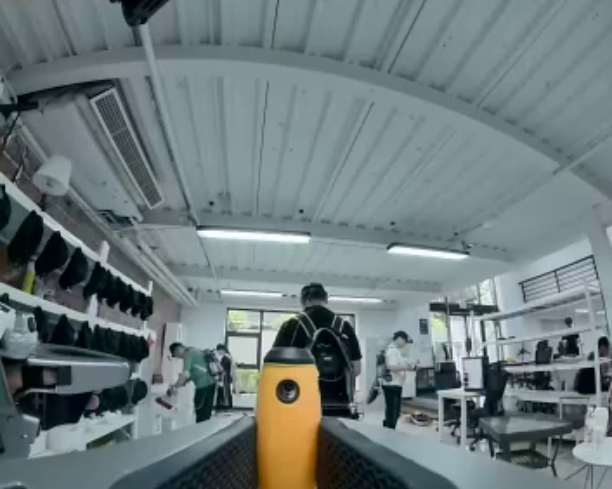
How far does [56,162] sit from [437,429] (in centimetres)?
587.8

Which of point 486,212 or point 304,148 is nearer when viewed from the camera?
point 304,148

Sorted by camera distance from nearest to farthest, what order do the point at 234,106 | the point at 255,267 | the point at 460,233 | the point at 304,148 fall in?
the point at 234,106 → the point at 304,148 → the point at 460,233 → the point at 255,267

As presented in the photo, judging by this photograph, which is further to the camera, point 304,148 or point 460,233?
point 460,233

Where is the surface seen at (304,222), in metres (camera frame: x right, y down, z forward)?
(-0.020, -0.275, 3.348)

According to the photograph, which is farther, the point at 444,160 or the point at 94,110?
the point at 444,160

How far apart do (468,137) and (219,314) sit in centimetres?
529.1

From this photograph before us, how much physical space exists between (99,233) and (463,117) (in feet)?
12.237

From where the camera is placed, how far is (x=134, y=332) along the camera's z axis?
2.179 metres

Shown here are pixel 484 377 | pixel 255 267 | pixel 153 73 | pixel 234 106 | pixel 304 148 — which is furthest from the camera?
pixel 255 267

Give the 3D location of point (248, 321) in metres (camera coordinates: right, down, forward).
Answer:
(-1.235, 1.648, 5.412)

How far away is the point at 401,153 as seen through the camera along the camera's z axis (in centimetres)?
231.1

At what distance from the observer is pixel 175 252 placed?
4.198 m

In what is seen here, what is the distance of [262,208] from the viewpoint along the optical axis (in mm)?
3123

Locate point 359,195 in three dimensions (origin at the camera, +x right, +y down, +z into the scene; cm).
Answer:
(58.2, -54.3, 288.5)

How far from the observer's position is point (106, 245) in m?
1.731

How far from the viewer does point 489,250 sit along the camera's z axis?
3.894 m

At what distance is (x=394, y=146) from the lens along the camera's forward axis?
2.246 meters

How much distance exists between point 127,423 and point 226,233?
7.329ft

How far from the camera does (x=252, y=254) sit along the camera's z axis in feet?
14.138

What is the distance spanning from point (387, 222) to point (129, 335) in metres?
3.199

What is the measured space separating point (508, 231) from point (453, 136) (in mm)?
2251

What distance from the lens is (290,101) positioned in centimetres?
186.1
